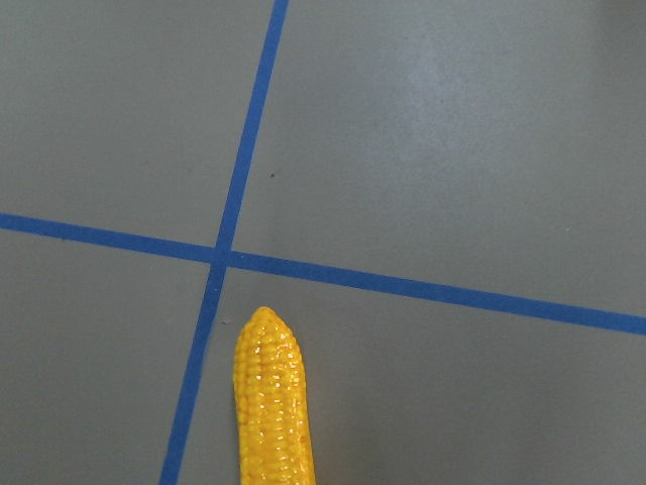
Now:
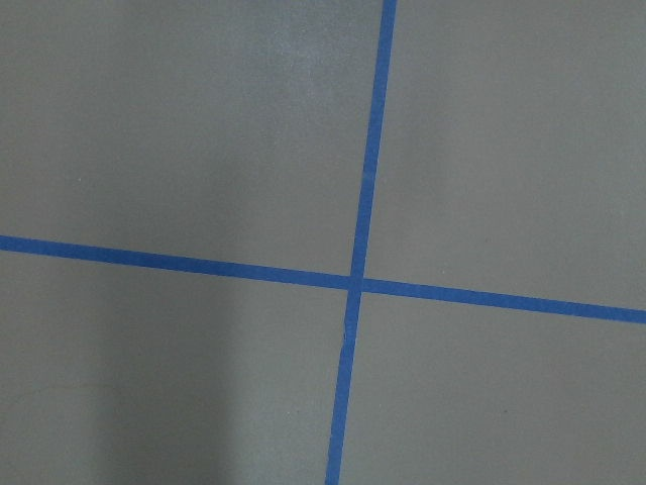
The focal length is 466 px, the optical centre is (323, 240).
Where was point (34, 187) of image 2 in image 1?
[514, 237]
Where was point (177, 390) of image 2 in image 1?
out of view
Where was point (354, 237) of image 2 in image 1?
out of view
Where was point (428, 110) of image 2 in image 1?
out of view
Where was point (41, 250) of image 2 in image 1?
[526, 310]
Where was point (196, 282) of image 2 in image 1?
out of view
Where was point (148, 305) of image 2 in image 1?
out of view
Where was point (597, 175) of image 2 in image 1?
out of view
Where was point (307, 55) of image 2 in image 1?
out of view
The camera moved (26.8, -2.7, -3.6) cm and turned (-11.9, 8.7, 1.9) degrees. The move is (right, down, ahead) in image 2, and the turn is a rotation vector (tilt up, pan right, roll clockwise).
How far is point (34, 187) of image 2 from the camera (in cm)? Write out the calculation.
In image 1: (514, 237)
Lens distortion: small
Corrected for the turn = (514, 237) rotated by (11.9, -8.7, -1.9) degrees = (437, 136)
Shift in x = 437 - 34 = 403 px
Pixels from centre = 437 - 323 = 114 px
Depth = (focal length * move right - pixels from centre * move ahead) / shift = (466 * 26.8 - 114 * (-3.6)) / 403 = (12488.8 - (-410.4)) / 403 = 12899.2 / 403 = 32.0 cm
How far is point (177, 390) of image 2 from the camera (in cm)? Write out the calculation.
In image 1: out of view, so can't triangulate
Depth by eye: about 32.6 cm
